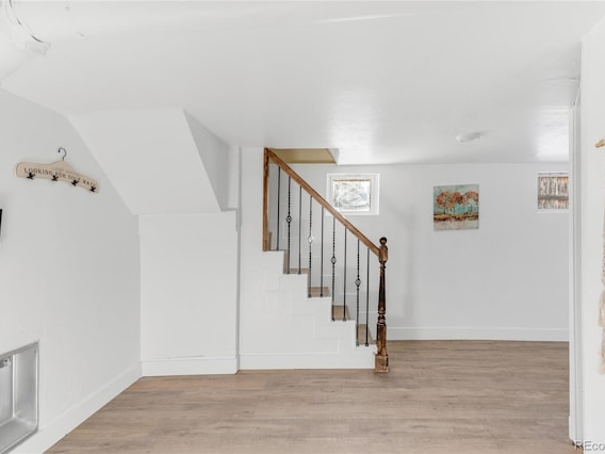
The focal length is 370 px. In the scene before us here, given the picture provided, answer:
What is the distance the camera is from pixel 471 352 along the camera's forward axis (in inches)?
158

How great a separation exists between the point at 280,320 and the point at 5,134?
253 centimetres

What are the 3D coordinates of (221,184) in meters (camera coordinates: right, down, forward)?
(-0.74, -0.38, 3.35)

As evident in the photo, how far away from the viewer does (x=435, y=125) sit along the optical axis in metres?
2.85

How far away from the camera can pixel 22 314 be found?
206 centimetres

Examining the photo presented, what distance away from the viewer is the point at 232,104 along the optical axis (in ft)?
7.75

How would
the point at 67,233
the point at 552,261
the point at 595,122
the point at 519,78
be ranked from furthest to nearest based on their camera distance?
the point at 552,261 → the point at 67,233 → the point at 519,78 → the point at 595,122

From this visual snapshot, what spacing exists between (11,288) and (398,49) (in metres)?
2.31

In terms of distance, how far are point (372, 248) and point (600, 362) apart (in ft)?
6.88

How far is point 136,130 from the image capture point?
2631 mm

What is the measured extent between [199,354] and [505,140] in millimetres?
3437

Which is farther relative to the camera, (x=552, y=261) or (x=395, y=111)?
(x=552, y=261)

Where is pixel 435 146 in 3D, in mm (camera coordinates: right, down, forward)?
(1285, -778, 3572)

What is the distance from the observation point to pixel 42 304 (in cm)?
220

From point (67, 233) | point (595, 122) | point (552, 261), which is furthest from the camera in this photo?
point (552, 261)

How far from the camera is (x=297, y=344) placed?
3562 mm

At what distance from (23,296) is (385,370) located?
2835mm

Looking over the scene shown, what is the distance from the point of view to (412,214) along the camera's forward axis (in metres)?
4.57

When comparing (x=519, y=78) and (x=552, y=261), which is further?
(x=552, y=261)

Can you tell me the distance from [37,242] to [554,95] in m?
3.20

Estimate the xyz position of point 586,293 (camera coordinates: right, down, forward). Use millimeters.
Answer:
(1172, 275, 1522)

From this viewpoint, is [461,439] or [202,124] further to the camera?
[202,124]

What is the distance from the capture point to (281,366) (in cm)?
354
